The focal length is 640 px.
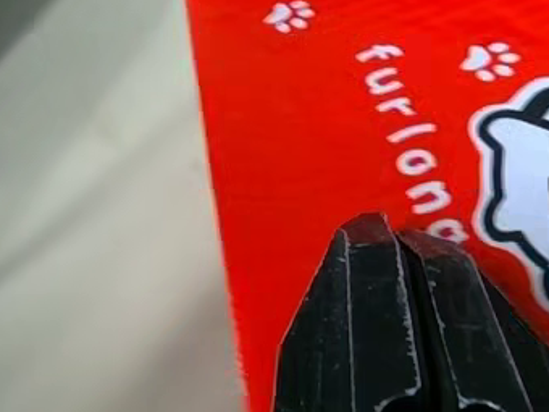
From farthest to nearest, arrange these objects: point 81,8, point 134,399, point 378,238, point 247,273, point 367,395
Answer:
point 81,8 → point 134,399 → point 247,273 → point 378,238 → point 367,395

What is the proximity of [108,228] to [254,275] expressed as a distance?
4.80 inches

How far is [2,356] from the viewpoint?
210mm

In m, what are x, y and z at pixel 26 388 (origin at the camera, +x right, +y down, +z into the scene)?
(-0.074, 0.055, 0.199)

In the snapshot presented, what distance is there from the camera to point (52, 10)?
32.0 centimetres

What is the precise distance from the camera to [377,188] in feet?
0.390

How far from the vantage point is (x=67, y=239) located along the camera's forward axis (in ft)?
0.755

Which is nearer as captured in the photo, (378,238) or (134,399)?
(378,238)

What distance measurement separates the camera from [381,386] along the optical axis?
0.062 m

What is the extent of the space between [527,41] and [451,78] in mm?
18

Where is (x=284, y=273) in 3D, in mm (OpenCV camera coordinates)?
(2, 12, 114)

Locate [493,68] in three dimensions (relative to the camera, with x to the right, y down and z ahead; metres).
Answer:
(0.045, -0.028, 0.127)

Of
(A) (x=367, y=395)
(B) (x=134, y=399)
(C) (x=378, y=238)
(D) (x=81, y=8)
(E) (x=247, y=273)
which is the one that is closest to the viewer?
(A) (x=367, y=395)

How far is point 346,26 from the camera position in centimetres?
14.5

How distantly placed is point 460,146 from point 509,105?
0.013 m

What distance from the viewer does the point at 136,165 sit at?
240 mm

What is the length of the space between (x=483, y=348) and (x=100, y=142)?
211 millimetres

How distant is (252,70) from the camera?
0.484ft

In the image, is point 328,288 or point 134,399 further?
point 134,399

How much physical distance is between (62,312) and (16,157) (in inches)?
3.26

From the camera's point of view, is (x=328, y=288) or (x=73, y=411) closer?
(x=328, y=288)

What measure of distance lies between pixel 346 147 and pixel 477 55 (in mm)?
34

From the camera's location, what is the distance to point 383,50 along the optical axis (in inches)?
5.44
